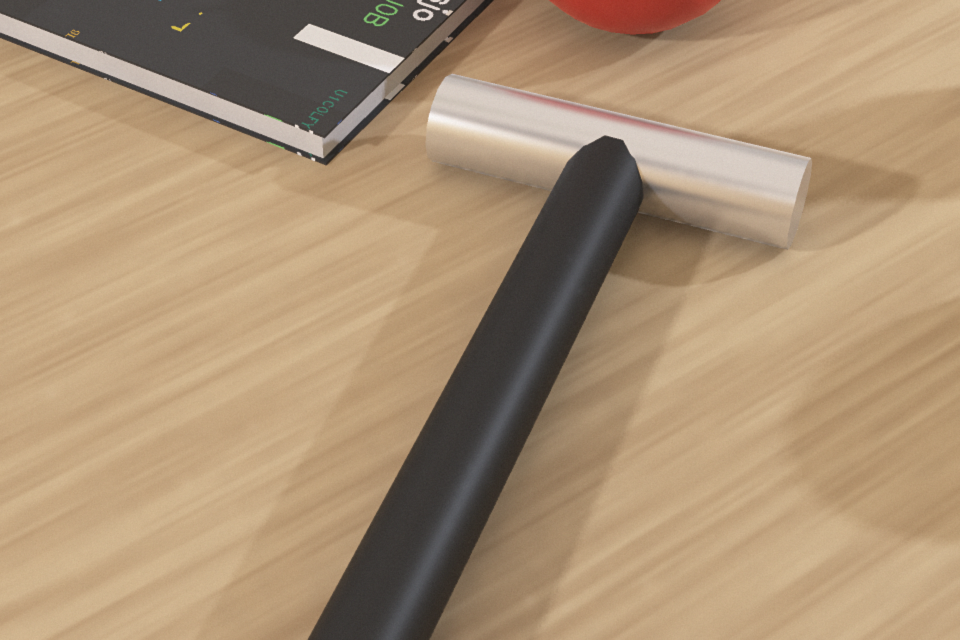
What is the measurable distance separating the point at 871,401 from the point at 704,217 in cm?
7.4

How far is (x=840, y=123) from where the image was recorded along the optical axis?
58.4 cm

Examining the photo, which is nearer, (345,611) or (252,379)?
(345,611)

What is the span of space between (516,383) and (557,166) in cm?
9.5

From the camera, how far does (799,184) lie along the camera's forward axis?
524 mm

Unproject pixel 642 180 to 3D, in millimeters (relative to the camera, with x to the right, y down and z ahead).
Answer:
(46, -40, 535)

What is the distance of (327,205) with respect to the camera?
55.4cm

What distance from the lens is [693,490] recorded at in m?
0.476

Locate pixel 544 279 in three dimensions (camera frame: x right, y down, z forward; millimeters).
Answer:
(17, -11, 495)

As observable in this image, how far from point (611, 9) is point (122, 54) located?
154 millimetres

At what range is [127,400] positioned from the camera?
1.630 ft

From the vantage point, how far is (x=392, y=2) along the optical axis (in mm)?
609

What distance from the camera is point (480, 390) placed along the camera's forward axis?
1.527 feet

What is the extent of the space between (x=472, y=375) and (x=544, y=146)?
0.099 m

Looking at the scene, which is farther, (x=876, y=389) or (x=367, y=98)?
(x=367, y=98)

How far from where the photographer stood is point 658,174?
53.3 cm

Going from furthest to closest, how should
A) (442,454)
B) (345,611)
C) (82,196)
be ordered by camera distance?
(82,196) → (442,454) → (345,611)

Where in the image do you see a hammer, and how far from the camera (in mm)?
(536, 315), 485 mm
